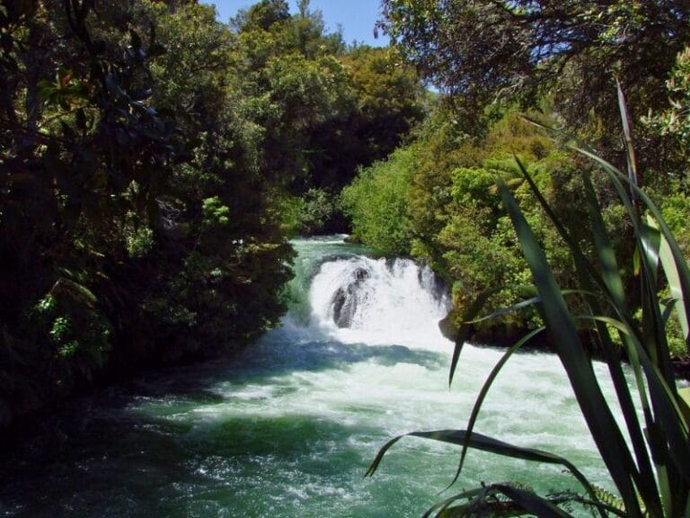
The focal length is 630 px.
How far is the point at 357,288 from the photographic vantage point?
1590cm

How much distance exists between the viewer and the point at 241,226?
11.5m

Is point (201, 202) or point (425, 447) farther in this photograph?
point (201, 202)

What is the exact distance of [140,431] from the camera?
8.16m

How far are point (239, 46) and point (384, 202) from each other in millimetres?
6788

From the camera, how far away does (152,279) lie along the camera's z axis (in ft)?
33.7

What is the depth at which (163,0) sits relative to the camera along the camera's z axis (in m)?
15.6

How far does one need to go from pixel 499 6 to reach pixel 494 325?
28.4 ft

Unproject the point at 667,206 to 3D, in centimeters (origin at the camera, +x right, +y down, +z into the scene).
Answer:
(571, -93, 1113)

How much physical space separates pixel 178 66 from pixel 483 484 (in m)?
10.6

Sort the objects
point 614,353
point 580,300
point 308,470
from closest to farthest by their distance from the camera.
point 614,353
point 308,470
point 580,300

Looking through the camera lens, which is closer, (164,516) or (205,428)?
(164,516)

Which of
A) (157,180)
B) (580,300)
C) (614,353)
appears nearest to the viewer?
(614,353)

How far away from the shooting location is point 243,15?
31859 millimetres

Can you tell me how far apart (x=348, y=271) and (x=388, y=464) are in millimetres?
9170

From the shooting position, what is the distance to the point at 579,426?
8.67 m

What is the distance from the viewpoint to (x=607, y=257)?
5.62 feet

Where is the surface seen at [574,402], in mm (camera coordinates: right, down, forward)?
(3707, 2314, 10133)

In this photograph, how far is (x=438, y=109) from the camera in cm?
905

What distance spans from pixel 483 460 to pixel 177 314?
17.3 feet

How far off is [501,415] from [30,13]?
8.30 meters

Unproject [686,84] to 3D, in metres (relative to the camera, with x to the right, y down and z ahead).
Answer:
(2.51, -1.28, 4.61)
